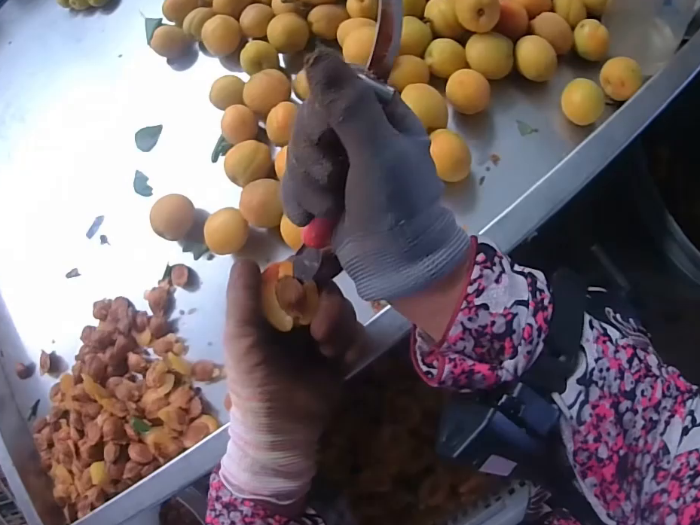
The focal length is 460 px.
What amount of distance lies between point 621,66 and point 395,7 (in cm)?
30.1

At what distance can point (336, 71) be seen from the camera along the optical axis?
0.180 metres

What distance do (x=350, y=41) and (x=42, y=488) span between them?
1.943 ft

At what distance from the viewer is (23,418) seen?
0.434 metres

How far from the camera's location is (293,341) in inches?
10.77

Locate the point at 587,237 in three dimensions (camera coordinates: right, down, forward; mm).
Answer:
(325, -35, 569)

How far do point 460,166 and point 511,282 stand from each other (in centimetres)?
18.8

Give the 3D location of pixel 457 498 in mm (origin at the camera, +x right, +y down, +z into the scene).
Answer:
(149, 311, 546)

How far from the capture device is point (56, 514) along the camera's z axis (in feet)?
1.265

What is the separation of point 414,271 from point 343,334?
0.305ft

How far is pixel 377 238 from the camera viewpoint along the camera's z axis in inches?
8.21

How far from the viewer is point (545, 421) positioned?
0.683 ft

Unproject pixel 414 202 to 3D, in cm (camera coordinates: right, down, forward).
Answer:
(2.8, -2.6, 19.8)

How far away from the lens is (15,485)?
0.366 metres

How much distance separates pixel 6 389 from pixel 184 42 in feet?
1.597

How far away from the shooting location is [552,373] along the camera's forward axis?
0.217 m

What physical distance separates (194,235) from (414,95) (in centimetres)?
24.7

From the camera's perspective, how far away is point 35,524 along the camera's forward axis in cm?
35.3
